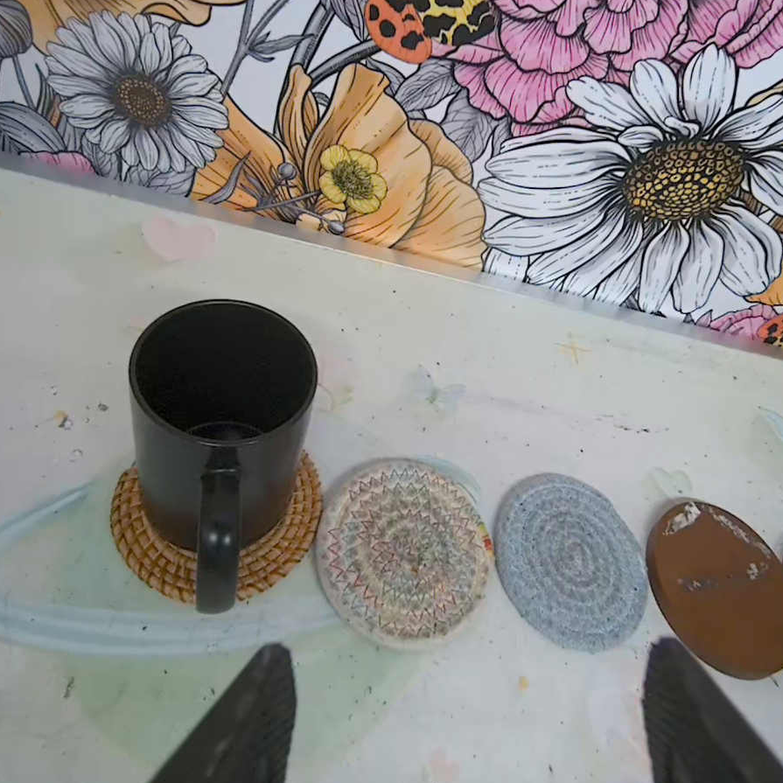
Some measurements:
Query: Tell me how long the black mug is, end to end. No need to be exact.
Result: Around 121 mm, longest side.
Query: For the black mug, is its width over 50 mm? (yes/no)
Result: Yes
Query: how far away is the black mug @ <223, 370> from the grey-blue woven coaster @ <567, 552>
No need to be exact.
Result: ~232 mm
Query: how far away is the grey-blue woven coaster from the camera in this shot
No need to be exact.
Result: I'd say 378 mm.
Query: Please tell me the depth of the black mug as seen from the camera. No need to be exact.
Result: Somewhere near 313 mm.
